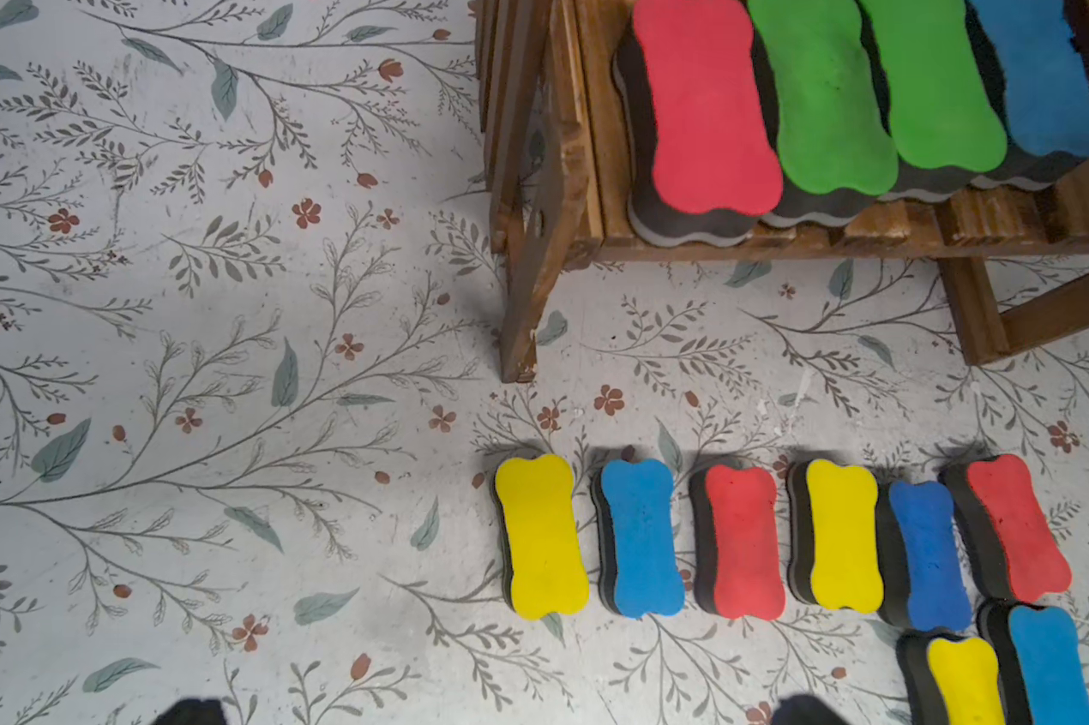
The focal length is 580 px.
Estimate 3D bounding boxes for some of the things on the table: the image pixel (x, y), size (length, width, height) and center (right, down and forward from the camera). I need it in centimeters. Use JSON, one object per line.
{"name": "black plastic part", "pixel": [988, 561], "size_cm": [6.5, 1.4, 1.9], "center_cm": [22.8, 8.8, 33.1]}

